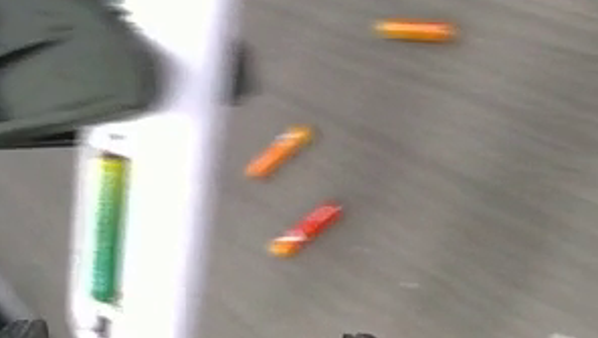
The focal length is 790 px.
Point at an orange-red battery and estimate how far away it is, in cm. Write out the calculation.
Position in the image: (308, 229)
Endpoints: (274, 254), (340, 205)
Size in pixels = √((340 − 274)² + (254 − 205)²) = 82 px
True size ≈ 4.6 cm
Distance from the camera = focal length × true size / size in pixels = 790 × 4.6 / 82 = 44.3 cm
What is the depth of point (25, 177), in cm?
62.5
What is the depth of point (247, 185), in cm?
48.2
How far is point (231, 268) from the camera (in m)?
0.472
